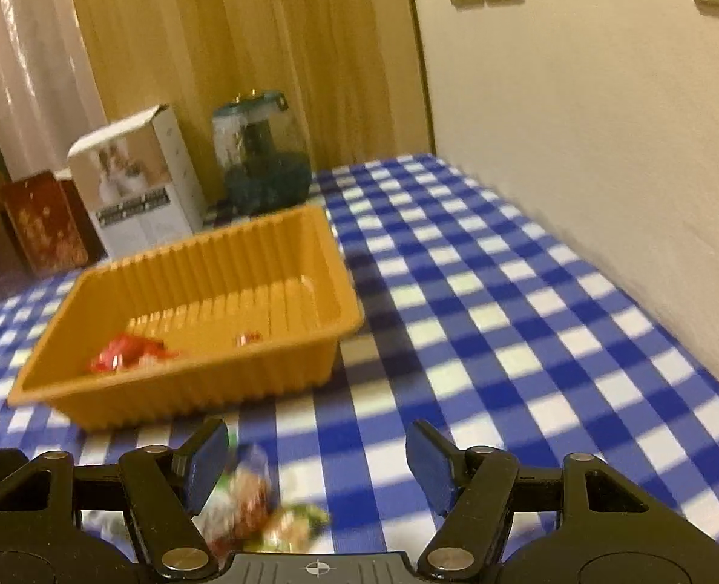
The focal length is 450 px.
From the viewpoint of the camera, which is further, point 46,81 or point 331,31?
point 46,81

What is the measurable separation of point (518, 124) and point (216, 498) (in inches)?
18.46

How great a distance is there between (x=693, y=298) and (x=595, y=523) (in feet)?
1.002

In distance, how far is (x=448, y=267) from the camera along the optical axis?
1.430 feet

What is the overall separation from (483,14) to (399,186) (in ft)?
0.901

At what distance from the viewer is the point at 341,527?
0.223 metres

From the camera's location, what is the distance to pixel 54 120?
4.044 ft

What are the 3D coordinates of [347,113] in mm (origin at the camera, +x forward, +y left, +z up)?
(685, 15, 285)

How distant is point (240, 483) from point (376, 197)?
1.488 ft

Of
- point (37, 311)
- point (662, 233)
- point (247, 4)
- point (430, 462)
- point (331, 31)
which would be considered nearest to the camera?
point (430, 462)

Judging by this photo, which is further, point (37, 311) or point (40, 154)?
point (40, 154)

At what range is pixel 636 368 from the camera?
0.282m

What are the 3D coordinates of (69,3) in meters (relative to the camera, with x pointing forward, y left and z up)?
(1.049, 0.928, 0.991)

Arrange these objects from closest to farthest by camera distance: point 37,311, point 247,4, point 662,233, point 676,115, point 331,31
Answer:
point 676,115, point 662,233, point 37,311, point 247,4, point 331,31

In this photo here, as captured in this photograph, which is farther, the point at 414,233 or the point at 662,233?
the point at 414,233

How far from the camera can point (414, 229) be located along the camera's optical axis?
51.4 centimetres

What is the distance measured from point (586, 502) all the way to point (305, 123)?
2.275 ft

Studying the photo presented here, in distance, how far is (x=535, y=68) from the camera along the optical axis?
398mm

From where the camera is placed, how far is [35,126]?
121.7cm

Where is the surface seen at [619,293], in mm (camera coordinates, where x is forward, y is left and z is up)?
(352, -229, 2)

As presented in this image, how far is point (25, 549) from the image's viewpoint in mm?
44

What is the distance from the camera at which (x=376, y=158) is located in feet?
2.414

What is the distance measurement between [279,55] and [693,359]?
0.646 m
